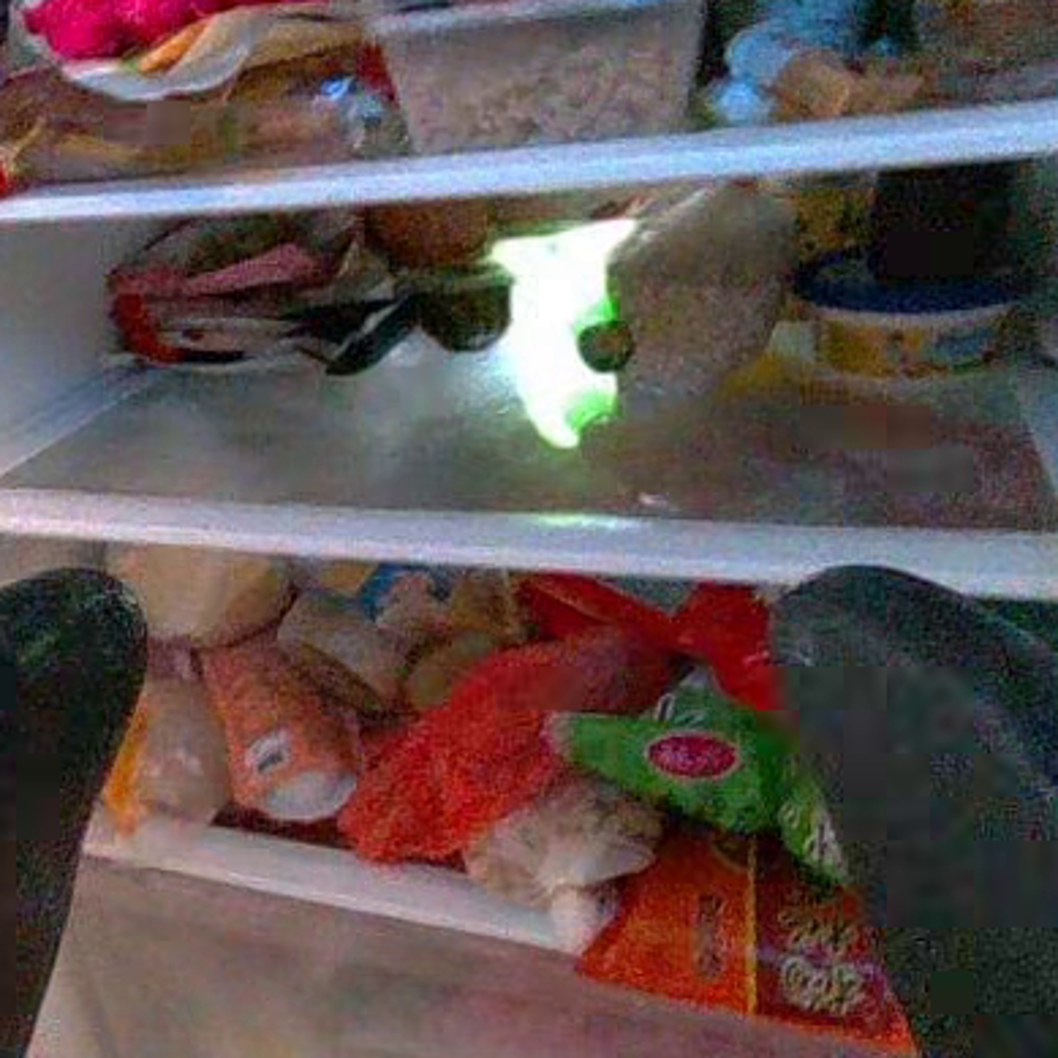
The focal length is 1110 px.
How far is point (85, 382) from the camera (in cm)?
69.8
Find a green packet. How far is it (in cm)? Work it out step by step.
Location: (700, 754)
Opposite edges: (651, 799), (699, 686)
Apparent span = sqrt((699 - 651)**2 + (799 - 686)**2) = 123 px
Actual span ~ 5.6 cm
Depth = focal length * actual span / apparent span = 1110 * 5.6 / 123 = 50.5 cm
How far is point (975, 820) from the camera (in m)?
0.072
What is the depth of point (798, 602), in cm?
9.6
